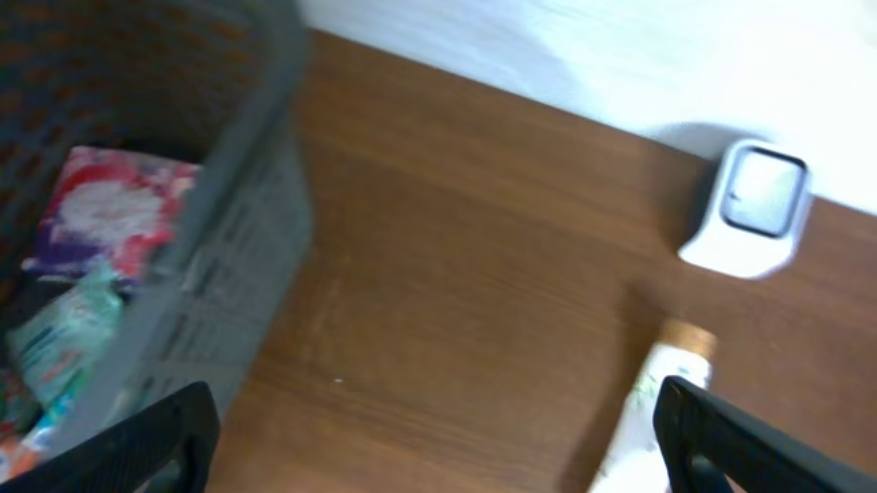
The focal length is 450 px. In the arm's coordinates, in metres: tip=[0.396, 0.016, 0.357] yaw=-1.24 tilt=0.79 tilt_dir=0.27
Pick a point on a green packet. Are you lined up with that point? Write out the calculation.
Green packet: pixel (59, 343)
Where the gripper would land if lowered vertically: (414, 401)
Offset right in the picture ≈ -0.292 m
Offset up in the picture ≈ 0.041 m
Picture right, in the arm's axes = (cos(yaw), sin(yaw)) = (cos(-1.24), sin(-1.24)) = (0.325, -0.946)
Picture up, in the arm's axes = (-sin(yaw), cos(yaw)) = (0.946, 0.325)
Move = offset right × picture right + offset up × picture up = -0.292 × (0.325, -0.946) + 0.041 × (0.946, 0.325) = (-0.056, 0.290) m
Target = tip + move = (0.396, 0.016) + (-0.056, 0.290) = (0.340, 0.306) m
Length of the move = √((-0.056)² + 0.290²) = 0.295 m
Lined up (within 0.02 m)? 0.295 ≥ 0.02, so no
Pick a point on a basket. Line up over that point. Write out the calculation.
Basket: pixel (171, 73)
Where the gripper would land if lowered vertically: (414, 401)
Offset right in the picture ≈ -0.205 m
Offset up in the picture ≈ 0.248 m
Picture right, in the arm's axes = (cos(yaw), sin(yaw)) = (cos(-1.24), sin(-1.24)) = (0.325, -0.946)
Picture up, in the arm's axes = (-sin(yaw), cos(yaw)) = (0.946, 0.325)
Move = offset right × picture right + offset up × picture up = -0.205 × (0.325, -0.946) + 0.248 × (0.946, 0.325) = (0.168, 0.275) m
Target = tip + move = (0.396, 0.016) + (0.168, 0.275) = (0.564, 0.291) m
Length of the move = √(0.168² + 0.275²) = 0.322 m
Lined up to begin with (within 0.02 m)? 0.322 ≥ 0.02, so no
